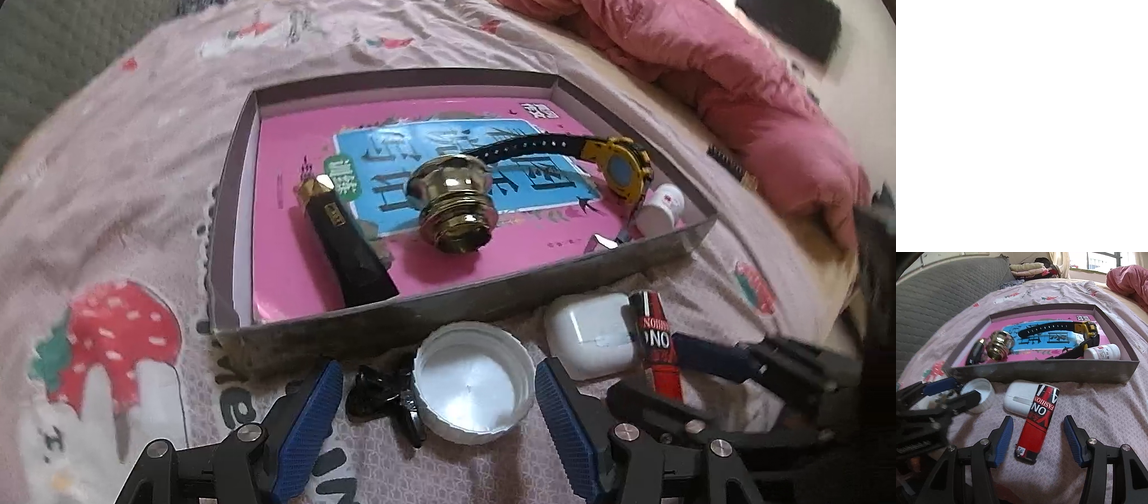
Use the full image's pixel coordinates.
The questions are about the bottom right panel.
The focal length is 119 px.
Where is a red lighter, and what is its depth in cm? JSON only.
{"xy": [1040, 418], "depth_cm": 10.9}
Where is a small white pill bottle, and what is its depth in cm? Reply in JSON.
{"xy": [1102, 351], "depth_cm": 12.2}
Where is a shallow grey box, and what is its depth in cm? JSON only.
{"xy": [1040, 372], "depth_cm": 13.5}
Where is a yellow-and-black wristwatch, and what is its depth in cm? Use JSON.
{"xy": [1087, 329], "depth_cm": 13.6}
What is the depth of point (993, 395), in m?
0.149
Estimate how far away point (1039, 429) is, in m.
0.106
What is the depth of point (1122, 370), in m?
0.114
